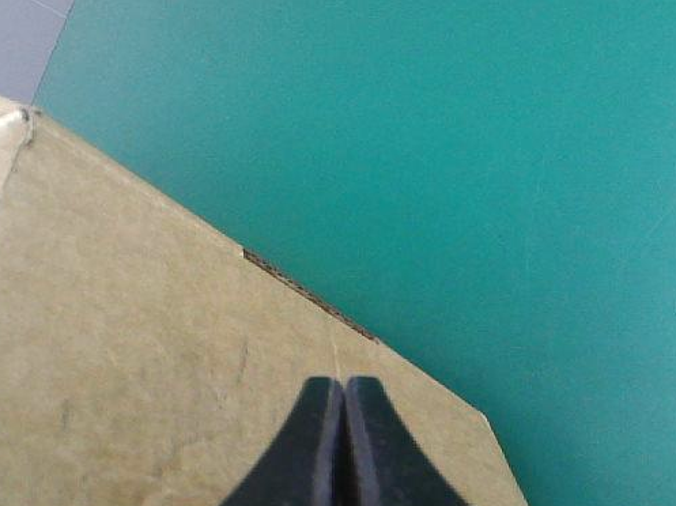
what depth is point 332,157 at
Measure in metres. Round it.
0.40 metres.
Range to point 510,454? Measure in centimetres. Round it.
27 centimetres.
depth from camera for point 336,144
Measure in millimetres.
399 millimetres.
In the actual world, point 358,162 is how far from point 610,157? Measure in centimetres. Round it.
15 centimetres.
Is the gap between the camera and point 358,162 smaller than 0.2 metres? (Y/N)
N.
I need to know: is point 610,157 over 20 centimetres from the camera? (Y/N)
Y.
